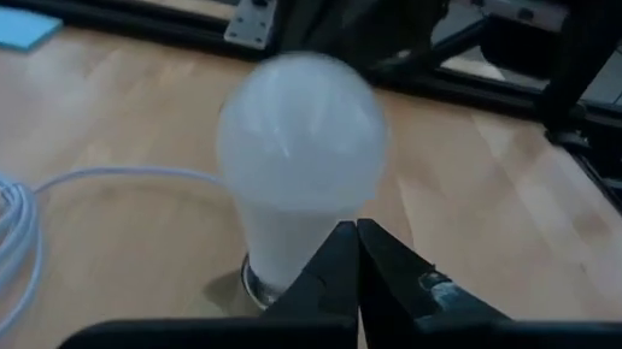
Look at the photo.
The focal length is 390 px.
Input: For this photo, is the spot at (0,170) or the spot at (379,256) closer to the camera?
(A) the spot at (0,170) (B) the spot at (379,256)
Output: B
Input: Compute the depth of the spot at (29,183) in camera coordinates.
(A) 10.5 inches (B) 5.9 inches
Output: A
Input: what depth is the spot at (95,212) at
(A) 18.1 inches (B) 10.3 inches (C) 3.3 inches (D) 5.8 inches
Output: B
